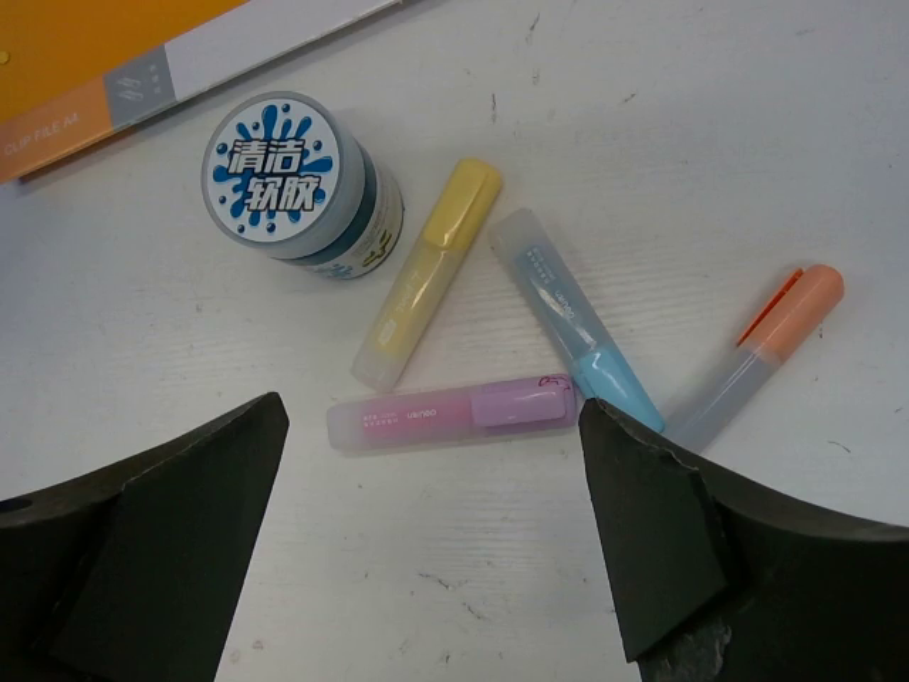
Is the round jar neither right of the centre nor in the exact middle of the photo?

yes

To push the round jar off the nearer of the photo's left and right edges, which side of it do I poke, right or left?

right

